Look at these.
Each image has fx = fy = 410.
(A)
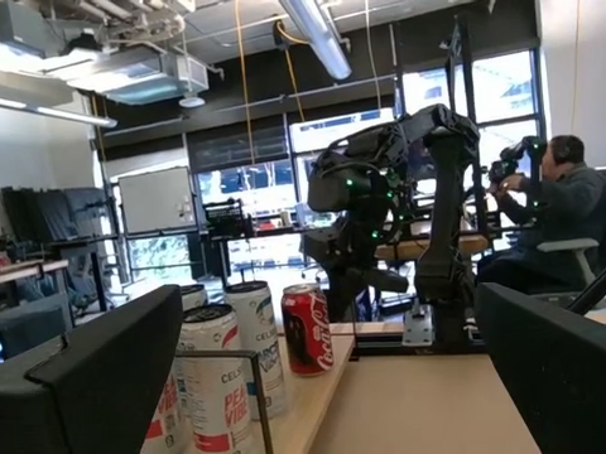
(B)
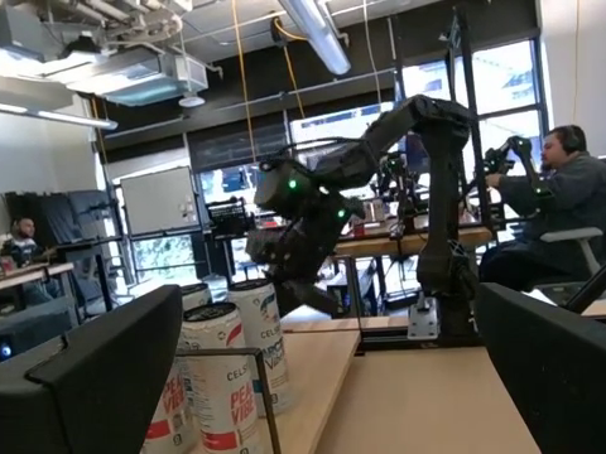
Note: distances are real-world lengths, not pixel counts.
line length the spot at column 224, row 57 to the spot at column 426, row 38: 2.43m
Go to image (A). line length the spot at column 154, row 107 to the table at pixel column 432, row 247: 5.38m
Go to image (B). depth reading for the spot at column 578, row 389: 0.07m
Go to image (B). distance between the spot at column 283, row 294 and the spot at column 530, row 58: 4.76m
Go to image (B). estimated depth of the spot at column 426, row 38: 4.49m
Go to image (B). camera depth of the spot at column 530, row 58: 4.24m
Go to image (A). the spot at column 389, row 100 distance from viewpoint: 4.77m
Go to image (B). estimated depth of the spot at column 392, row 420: 0.52m
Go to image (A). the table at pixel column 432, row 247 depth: 0.67m
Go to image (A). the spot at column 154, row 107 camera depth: 5.32m
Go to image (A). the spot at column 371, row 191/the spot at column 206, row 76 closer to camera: The spot at column 371, row 191
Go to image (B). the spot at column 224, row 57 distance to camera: 5.13m
